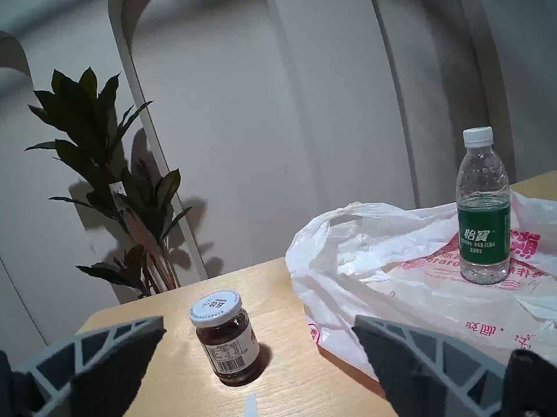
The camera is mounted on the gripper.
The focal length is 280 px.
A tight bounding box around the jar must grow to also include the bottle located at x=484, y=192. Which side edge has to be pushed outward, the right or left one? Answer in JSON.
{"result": "right"}
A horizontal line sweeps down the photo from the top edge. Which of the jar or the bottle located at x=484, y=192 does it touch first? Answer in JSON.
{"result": "the bottle"}
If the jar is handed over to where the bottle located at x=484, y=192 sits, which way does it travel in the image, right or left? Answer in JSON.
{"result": "right"}
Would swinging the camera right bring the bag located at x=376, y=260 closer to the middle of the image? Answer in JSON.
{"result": "yes"}
